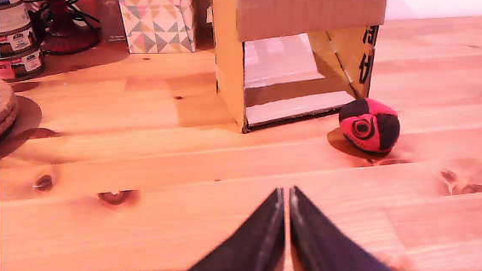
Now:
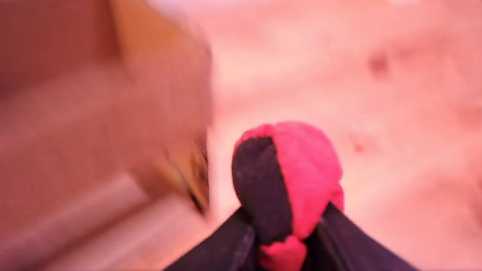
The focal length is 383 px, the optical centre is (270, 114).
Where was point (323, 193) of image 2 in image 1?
moved
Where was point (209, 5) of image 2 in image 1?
out of view
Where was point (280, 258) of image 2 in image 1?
moved
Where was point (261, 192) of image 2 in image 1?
on the gripper
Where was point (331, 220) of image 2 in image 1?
on the gripper
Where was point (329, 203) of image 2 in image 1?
on the gripper
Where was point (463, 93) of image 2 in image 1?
out of view
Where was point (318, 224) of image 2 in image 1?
on the gripper
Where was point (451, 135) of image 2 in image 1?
out of view
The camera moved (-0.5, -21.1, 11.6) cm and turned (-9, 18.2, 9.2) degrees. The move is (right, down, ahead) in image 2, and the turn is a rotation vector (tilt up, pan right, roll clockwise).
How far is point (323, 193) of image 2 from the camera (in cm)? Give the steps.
In image 1: it moved, so can't triangulate
Estimated depth ≈ 9.9 cm
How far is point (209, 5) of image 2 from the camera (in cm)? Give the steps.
In image 1: out of view, so can't triangulate
Estimated depth ≈ 56.1 cm
